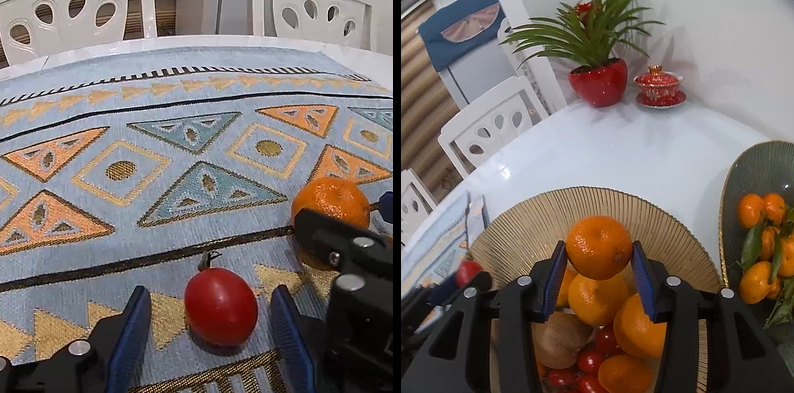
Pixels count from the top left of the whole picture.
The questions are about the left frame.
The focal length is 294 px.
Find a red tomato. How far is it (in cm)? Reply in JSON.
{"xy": [221, 307], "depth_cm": 10.2}
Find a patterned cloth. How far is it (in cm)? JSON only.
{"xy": [114, 183], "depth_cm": 16.4}
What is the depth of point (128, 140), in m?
0.187
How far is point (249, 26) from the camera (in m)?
0.499
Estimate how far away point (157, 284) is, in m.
0.130
